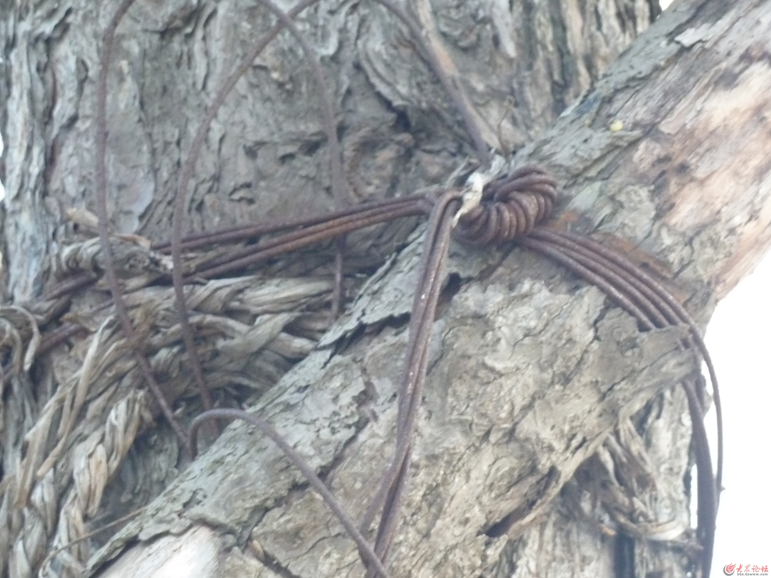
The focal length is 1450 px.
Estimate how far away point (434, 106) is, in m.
0.68
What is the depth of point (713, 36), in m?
0.61
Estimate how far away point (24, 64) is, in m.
0.71
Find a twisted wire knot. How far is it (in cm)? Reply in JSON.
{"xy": [509, 207], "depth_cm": 58.0}
